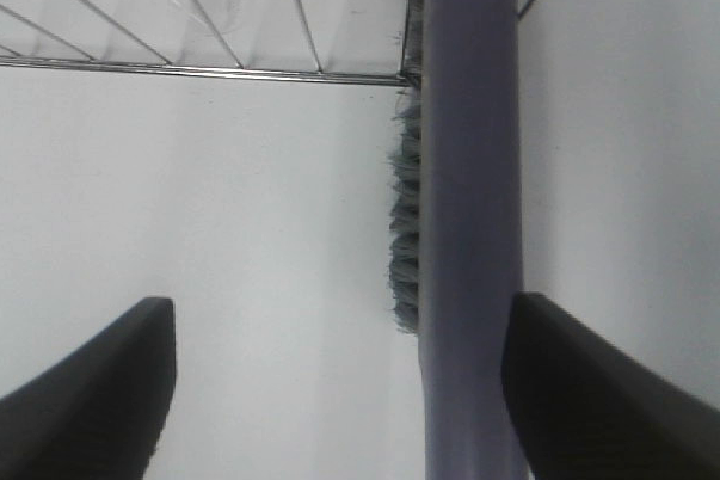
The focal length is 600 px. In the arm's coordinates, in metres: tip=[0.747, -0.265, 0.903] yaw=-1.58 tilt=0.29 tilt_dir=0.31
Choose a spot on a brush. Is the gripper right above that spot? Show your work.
Brush: at (469, 204)
Where the gripper would land: (364, 210)
Error right in the picture ≈ 0.038 m
Error up in the picture ≈ 0.017 m
Picture right, in the arm's axes = (cos(yaw), sin(yaw)) = (cos(-1.58), sin(-1.58)) = (-0.009, -1.000)
Picture up, in the arm's axes = (-sin(yaw), cos(yaw)) = (1.000, -0.009)
Move = error right · picture right + error up · picture up = 0.038 · (-0.009, -1.000) + 0.017 · (1.000, -0.009) = (0.017, -0.038) m
Goal = tip + move = (0.747, -0.265) + (0.017, -0.038) = (0.764, -0.303) m
Length of the move = √(0.017² + (-0.038)²) = 0.042 m
Lined up (within 0.02 m)? 0.042 ≥ 0.02, so no
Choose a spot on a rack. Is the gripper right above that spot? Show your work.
Rack: at (184, 24)
Where the gripper would land: (364, 210)
Error right in the picture ≈ -0.097 m
Error up in the picture ≈ 0.096 m
Picture right, in the arm's axes = (cos(yaw), sin(yaw)) = (cos(-1.58), sin(-1.58)) = (-0.009, -1.000)
Picture up, in the arm's axes = (-sin(yaw), cos(yaw)) = (1.000, -0.009)
Move = error right · picture right + error up · picture up = -0.097 · (-0.009, -1.000) + 0.096 · (1.000, -0.009) = (0.097, 0.096) m
Goal = tip + move = (0.747, -0.265) + (0.097, 0.096) = (0.844, -0.169) m
Length of the move = √(0.097² + 0.096²) = 0.136 m
Lined up (within 0.02 m)? 0.136 ≥ 0.02, so no
